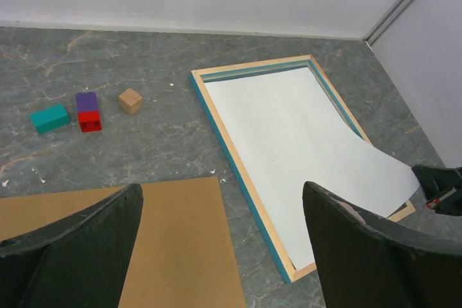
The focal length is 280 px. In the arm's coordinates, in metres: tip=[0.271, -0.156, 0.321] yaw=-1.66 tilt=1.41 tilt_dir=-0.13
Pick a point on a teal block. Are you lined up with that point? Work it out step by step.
Teal block: pixel (49, 119)
Going straight down, the gripper lands at: (165, 268)
Gap right in the picture ≈ -0.205 m
Gap up in the picture ≈ 0.208 m
Picture right, in the arm's axes = (cos(yaw), sin(yaw)) = (cos(-1.66), sin(-1.66)) = (-0.089, -0.996)
Picture up, in the arm's axes = (-sin(yaw), cos(yaw)) = (0.996, -0.089)
Move = gap right * picture right + gap up * picture up = -0.205 * (-0.089, -0.996) + 0.208 * (0.996, -0.089) = (0.225, 0.186) m
Goal = tip + move = (0.271, -0.156) + (0.225, 0.186) = (0.496, 0.030) m
Length of the move = sqrt(0.225^2 + 0.186^2) = 0.292 m
Lined up (within 0.02 m)? 0.292 >= 0.02, so no
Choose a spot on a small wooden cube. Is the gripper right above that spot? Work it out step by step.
Small wooden cube: pixel (129, 101)
Going straight down, the gripper lands at: (165, 268)
Gap right in the picture ≈ -0.092 m
Gap up in the picture ≈ 0.264 m
Picture right, in the arm's axes = (cos(yaw), sin(yaw)) = (cos(-1.66), sin(-1.66)) = (-0.089, -0.996)
Picture up, in the arm's axes = (-sin(yaw), cos(yaw)) = (0.996, -0.089)
Move = gap right * picture right + gap up * picture up = -0.092 * (-0.089, -0.996) + 0.264 * (0.996, -0.089) = (0.271, 0.068) m
Goal = tip + move = (0.271, -0.156) + (0.271, 0.068) = (0.542, -0.088) m
Length of the move = sqrt(0.271^2 + 0.068^2) = 0.279 m
Lined up (within 0.02 m)? 0.279 >= 0.02, so no
